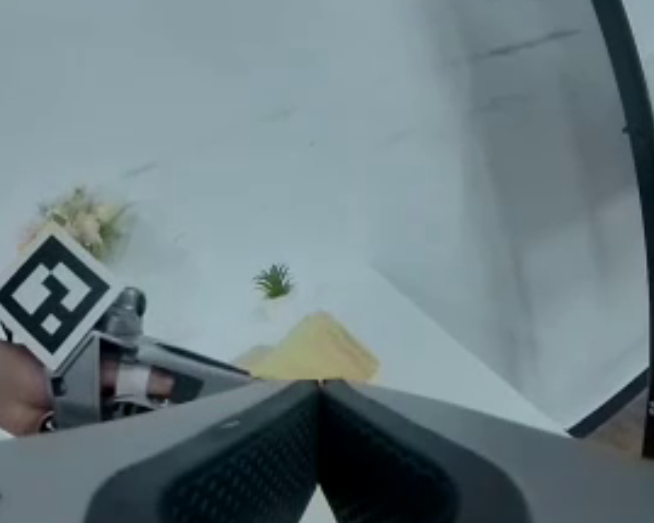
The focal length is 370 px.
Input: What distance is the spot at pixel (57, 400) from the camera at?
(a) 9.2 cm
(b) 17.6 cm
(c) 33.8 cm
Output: (b)
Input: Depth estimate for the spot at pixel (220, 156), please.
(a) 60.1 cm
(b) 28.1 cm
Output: (a)
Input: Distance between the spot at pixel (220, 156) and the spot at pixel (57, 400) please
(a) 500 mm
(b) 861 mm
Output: (a)
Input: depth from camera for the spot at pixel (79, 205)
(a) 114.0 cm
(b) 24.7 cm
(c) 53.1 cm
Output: (c)
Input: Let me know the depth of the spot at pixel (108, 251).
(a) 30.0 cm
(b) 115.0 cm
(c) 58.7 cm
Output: (c)
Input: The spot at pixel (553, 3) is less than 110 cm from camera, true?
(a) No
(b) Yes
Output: (b)
